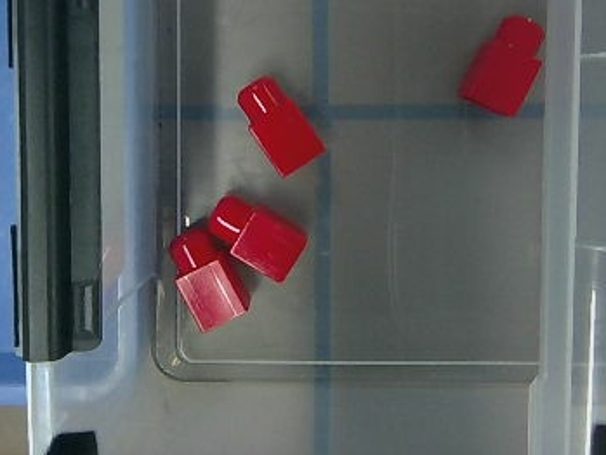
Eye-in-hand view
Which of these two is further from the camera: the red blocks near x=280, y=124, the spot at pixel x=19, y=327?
The red blocks near x=280, y=124 is the farther one.
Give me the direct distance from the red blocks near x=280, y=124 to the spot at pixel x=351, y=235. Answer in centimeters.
My estimate is 9.3 cm.
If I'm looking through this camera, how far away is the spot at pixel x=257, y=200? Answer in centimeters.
Somewhere near 50.7 cm.
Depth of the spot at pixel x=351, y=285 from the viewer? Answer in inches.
It's roughly 20.4 in from the lens.
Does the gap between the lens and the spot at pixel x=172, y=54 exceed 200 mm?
yep
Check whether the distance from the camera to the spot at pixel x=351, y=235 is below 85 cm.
yep
